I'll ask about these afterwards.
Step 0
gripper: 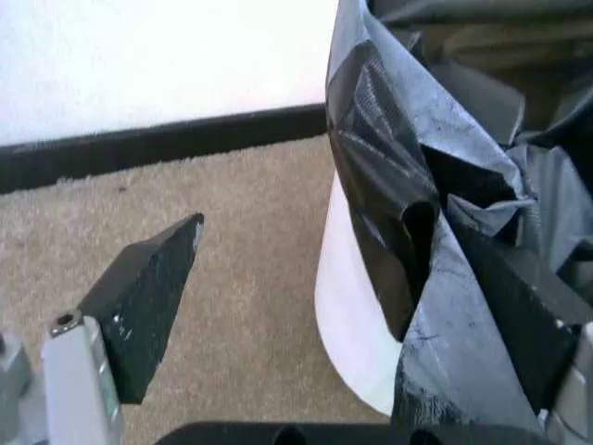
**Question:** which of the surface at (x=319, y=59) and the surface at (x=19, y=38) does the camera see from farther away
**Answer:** The surface at (x=319, y=59).

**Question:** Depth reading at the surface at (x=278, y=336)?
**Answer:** 14.6 in.

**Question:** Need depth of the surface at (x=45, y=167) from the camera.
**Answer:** 15.9 in.

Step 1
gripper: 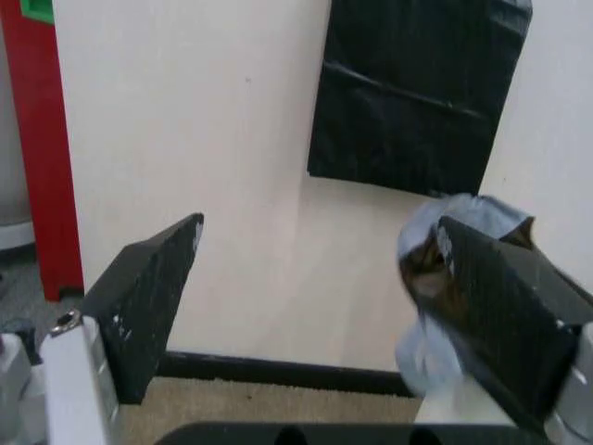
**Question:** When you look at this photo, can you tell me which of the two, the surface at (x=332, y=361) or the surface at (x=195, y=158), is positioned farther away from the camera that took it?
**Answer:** The surface at (x=332, y=361).

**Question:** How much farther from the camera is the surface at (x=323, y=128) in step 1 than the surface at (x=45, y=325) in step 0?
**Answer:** 5.3 in.

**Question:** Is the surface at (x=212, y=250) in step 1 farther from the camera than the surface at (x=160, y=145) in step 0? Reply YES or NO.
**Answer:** YES.

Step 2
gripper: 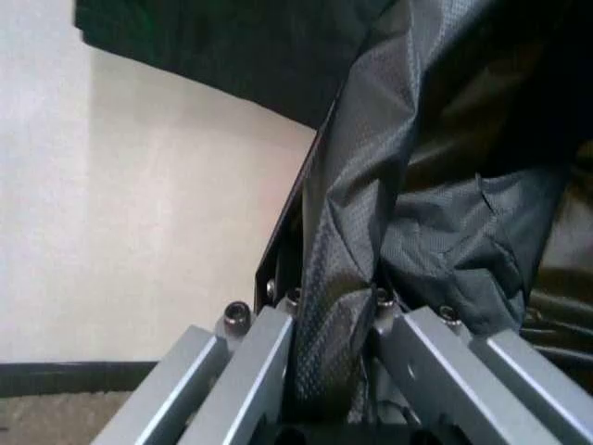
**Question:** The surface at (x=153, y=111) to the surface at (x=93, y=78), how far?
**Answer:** 1.8 in.

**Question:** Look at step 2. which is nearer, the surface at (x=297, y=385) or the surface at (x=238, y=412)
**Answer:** The surface at (x=238, y=412).

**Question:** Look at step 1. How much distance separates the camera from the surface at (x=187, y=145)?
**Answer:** 19.7 in.

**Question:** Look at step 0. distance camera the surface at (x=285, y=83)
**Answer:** 19.4 in.

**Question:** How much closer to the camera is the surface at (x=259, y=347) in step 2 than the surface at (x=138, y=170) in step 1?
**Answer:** 17.0 in.

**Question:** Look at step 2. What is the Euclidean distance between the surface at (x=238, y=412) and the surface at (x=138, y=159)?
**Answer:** 10.2 in.

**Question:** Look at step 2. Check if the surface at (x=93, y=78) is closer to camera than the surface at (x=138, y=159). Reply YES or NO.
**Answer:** YES.

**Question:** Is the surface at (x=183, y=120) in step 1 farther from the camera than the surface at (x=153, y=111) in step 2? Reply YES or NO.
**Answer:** YES.

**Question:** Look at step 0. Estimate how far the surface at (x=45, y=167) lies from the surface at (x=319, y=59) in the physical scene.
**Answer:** 16.4 in.

